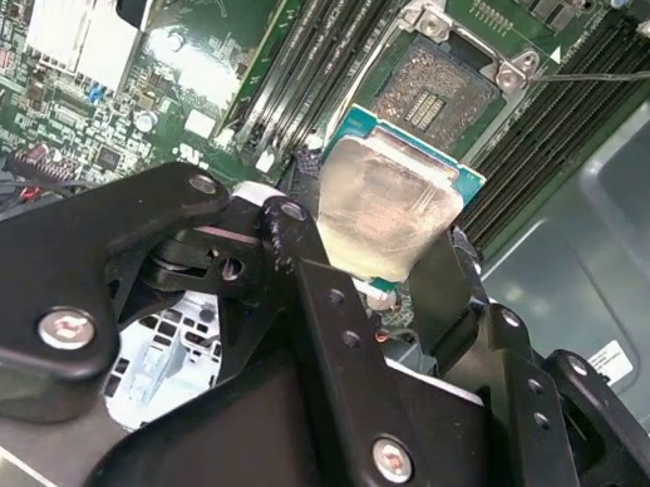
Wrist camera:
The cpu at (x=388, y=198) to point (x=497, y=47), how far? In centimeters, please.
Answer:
13.6
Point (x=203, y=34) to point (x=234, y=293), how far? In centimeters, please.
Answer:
17.3
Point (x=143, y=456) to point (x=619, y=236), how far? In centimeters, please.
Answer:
23.1
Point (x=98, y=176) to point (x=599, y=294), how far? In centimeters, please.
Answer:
26.6
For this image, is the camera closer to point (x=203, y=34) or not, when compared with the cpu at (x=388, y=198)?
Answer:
No.
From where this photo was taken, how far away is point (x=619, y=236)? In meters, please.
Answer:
0.224
